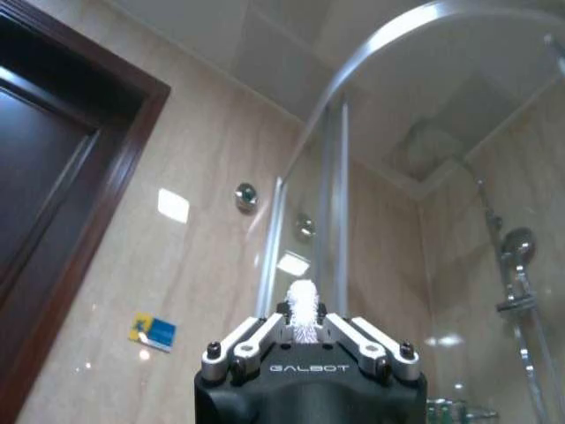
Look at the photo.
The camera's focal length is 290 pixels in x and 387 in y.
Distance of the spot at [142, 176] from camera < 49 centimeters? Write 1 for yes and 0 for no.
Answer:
0
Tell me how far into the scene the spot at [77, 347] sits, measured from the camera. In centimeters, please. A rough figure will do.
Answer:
Somewhere near 76 centimeters.
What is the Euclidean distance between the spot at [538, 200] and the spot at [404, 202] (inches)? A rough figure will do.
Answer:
The distance is about 26 inches.
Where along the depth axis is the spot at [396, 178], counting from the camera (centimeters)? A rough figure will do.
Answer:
152 centimeters or so.
